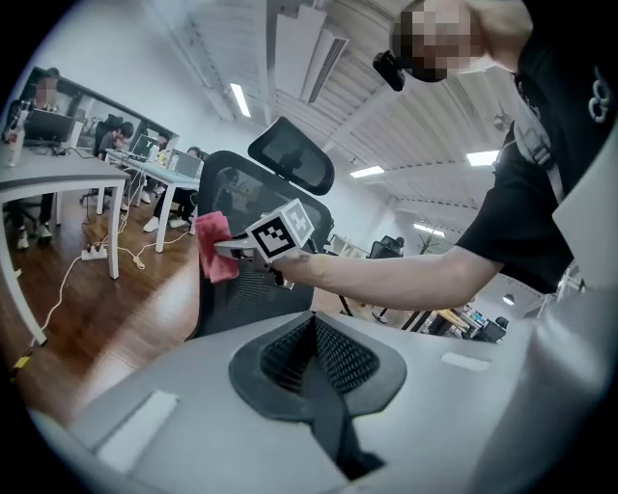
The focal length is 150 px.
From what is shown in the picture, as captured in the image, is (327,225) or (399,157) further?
(399,157)

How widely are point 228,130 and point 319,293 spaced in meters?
4.457

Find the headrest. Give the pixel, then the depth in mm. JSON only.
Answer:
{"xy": [292, 155], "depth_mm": 407}

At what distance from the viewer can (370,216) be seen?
419.5 cm

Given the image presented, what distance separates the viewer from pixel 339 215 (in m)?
4.074

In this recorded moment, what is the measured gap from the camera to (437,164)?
1833mm

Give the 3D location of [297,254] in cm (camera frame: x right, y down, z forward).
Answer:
(-2.1, 1.5, 25.1)

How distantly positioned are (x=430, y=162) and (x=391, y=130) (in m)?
0.893

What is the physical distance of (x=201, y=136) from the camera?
268.1cm

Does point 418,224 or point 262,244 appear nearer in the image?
point 262,244

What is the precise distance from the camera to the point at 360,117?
179.4 centimetres

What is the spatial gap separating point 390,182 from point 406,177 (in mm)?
1151

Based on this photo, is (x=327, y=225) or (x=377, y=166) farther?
(x=377, y=166)

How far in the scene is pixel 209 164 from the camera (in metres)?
0.247

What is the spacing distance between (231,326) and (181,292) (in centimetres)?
100.6

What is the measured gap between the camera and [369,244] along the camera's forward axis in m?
4.366

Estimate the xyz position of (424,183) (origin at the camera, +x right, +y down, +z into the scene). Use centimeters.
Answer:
(255.3, -137.6, 264.2)

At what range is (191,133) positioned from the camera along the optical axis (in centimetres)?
248.4
